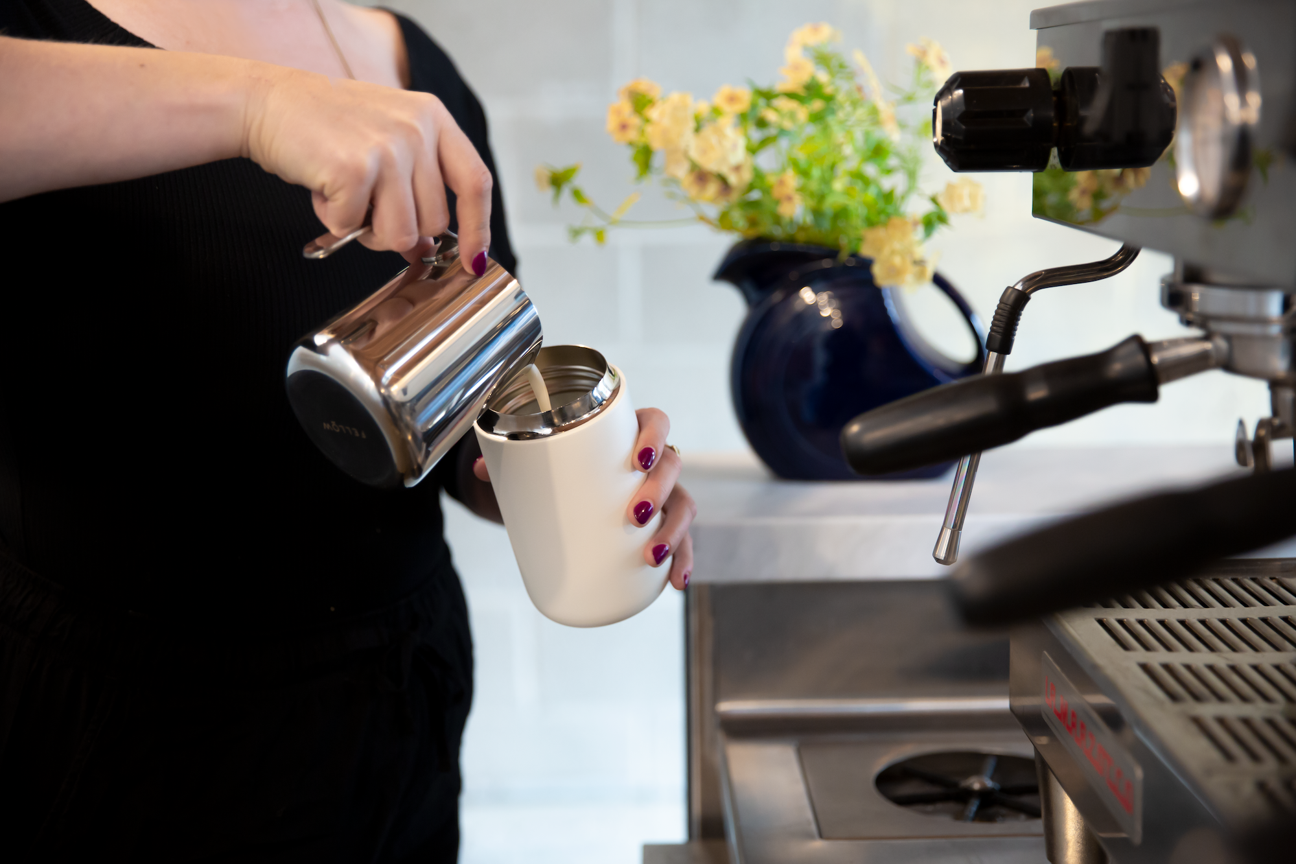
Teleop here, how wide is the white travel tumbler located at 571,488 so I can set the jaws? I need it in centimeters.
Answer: Approximately 7.3 centimeters
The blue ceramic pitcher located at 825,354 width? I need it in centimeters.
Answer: Approximately 20.0 centimeters
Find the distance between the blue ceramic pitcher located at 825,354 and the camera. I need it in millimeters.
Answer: Approximately 1262 millimeters
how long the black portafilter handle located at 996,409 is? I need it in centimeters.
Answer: Approximately 12.1 centimeters
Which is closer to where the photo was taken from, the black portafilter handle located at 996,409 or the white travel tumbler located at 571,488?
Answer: The black portafilter handle
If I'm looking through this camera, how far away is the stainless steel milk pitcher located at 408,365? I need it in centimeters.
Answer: Approximately 69.5 centimeters
